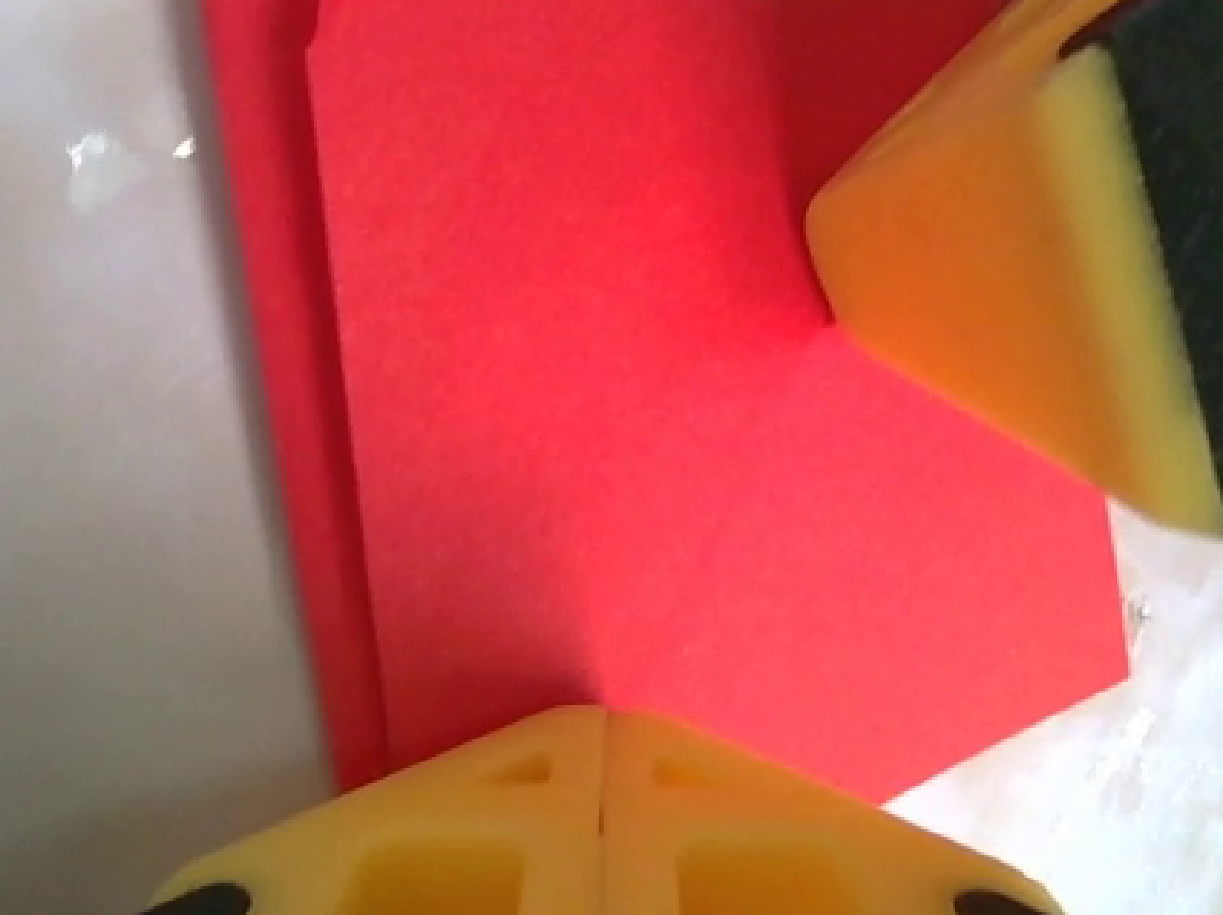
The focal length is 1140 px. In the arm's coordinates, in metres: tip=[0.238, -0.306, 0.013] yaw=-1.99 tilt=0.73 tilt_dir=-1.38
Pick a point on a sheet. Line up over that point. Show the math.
Sheet: pixel (611, 234)
Spot straight below the gripper: (585, 762)
Error right in the picture ≈ 0.002 m
Error up in the picture ≈ 0.045 m
Picture right, in the arm's axes = (cos(yaw), sin(yaw)) = (cos(-1.99), sin(-1.99)) = (-0.407, -0.913)
Picture up, in the arm's axes = (-sin(yaw), cos(yaw)) = (0.913, -0.407)
Move = error right × picture right + error up × picture up = 0.002 × (-0.407, -0.913) + 0.045 × (0.913, -0.407) = (0.040, -0.020) m
Goal = tip + move = (0.238, -0.306) + (0.040, -0.020) = (0.278, -0.326) m
Distance to move = √(0.040² + (-0.020)²) = 0.045 m
Lined up already (within 0.02 m)? 0.045 ≥ 0.02, so no
